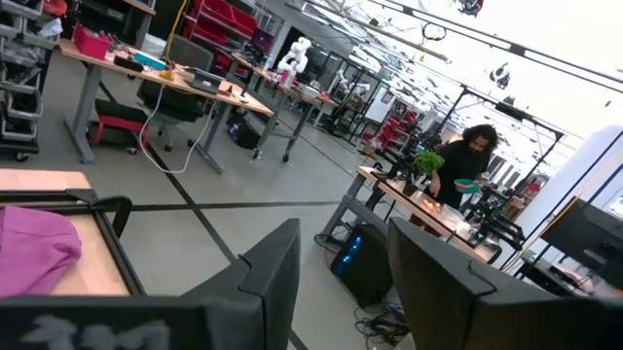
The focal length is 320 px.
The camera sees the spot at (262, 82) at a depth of 14.1 feet.
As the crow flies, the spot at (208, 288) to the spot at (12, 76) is 8.1 feet.
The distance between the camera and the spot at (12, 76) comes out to 5.8 feet.
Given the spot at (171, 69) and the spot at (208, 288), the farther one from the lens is the spot at (171, 69).
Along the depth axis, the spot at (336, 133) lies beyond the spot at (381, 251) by 11.4 feet.
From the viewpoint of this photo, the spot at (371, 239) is 8.3 feet away.
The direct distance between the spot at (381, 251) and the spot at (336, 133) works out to 12.3 feet.
